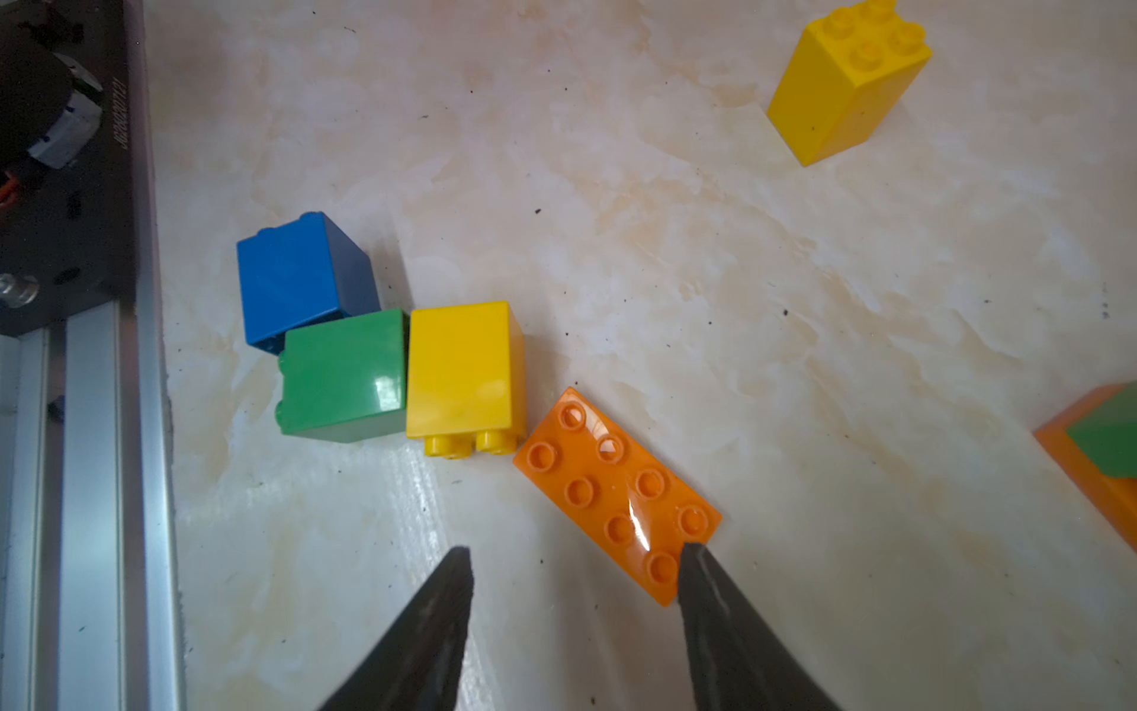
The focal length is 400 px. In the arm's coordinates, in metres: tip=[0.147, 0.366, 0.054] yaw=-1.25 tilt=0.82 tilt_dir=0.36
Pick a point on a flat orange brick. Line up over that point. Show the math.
Flat orange brick: pixel (616, 495)
Spot straight below the gripper: (578, 550)
Offset right in the picture ≈ 0.013 m
Offset up in the picture ≈ 0.017 m
Picture right, in the arm's axes = (cos(yaw), sin(yaw)) = (cos(-1.25), sin(-1.25)) = (0.315, -0.949)
Picture up, in the arm's axes = (-sin(yaw), cos(yaw)) = (0.949, 0.315)
Move = offset right × picture right + offset up × picture up = 0.013 × (0.315, -0.949) + 0.017 × (0.949, 0.315) = (0.020, -0.007) m
Target = tip + move = (0.147, 0.366) + (0.020, -0.007) = (0.167, 0.359) m
Distance to move = √(0.020² + (-0.007)²) = 0.021 m
Already lined up (within 0.02 m)? 0.021 ≥ 0.02, so no
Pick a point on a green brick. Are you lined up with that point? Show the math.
Green brick: pixel (341, 375)
Spot straight below the gripper: (578, 550)
Offset right in the picture ≈ -0.073 m
Offset up in the picture ≈ 0.049 m
Picture right, in the arm's axes = (cos(yaw), sin(yaw)) = (cos(-1.25), sin(-1.25)) = (0.315, -0.949)
Picture up, in the arm's axes = (-sin(yaw), cos(yaw)) = (0.949, 0.315)
Move = offset right × picture right + offset up × picture up = -0.073 × (0.315, -0.949) + 0.049 × (0.949, 0.315) = (0.024, 0.085) m
Target = tip + move = (0.147, 0.366) + (0.024, 0.085) = (0.171, 0.451) m
Distance to move = √(0.024² + 0.085²) = 0.088 m
Lined up (within 0.02 m)? 0.088 ≥ 0.02, so no
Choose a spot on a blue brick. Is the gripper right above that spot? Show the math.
Blue brick: pixel (301, 277)
Spot straight below the gripper: (578, 550)
Offset right in the picture ≈ -0.094 m
Offset up in the picture ≈ 0.082 m
Picture right, in the arm's axes = (cos(yaw), sin(yaw)) = (cos(-1.25), sin(-1.25)) = (0.315, -0.949)
Picture up, in the arm's axes = (-sin(yaw), cos(yaw)) = (0.949, 0.315)
Move = offset right × picture right + offset up × picture up = -0.094 × (0.315, -0.949) + 0.082 × (0.949, 0.315) = (0.048, 0.115) m
Target = tip + move = (0.147, 0.366) + (0.048, 0.115) = (0.195, 0.481) m
Distance to move = √(0.048² + 0.115²) = 0.125 m
Lined up (within 0.02 m)? 0.125 ≥ 0.02, so no
